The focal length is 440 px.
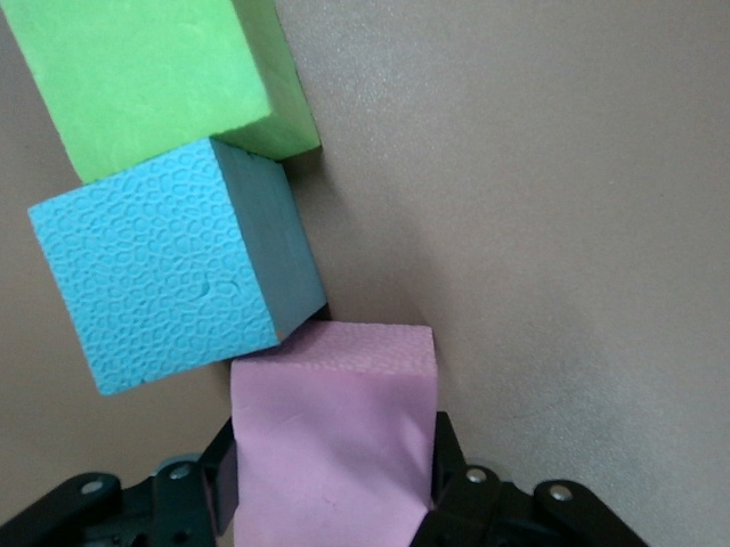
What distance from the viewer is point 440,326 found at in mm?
178

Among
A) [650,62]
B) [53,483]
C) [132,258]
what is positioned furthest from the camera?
[53,483]

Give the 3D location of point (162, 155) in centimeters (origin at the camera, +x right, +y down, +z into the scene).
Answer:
(-5.5, -3.3, 11.8)

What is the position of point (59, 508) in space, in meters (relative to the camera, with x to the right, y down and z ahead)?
(-0.068, 0.051, 0.097)

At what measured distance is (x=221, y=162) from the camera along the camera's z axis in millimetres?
119

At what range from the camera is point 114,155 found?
0.398 ft

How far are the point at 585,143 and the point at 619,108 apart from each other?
16 mm

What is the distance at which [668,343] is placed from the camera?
16.9cm

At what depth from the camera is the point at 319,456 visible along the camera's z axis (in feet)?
0.410

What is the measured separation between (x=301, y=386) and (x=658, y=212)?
144 millimetres

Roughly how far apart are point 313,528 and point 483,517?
58mm

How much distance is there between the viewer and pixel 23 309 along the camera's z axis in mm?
197

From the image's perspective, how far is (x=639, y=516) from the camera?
7.11 inches

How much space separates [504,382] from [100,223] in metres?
0.152

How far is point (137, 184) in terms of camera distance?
4.72 inches

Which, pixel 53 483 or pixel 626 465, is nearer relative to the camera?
pixel 626 465

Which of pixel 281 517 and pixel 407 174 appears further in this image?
pixel 407 174
